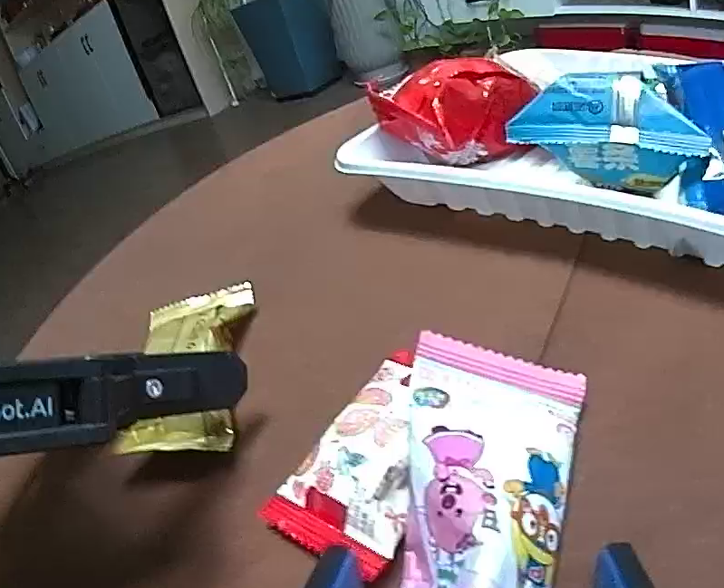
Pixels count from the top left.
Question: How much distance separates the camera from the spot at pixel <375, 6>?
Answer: 6.9 ft

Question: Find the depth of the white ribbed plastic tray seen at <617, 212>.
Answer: 0.6 ft

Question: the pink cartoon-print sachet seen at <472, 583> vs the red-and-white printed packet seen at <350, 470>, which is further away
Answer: the red-and-white printed packet

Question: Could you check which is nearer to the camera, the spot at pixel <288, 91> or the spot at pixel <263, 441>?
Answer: the spot at pixel <263, 441>

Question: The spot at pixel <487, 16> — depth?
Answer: 6.3 ft

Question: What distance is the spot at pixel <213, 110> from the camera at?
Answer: 9.6 ft

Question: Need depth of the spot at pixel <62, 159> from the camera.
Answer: 13.5 ft

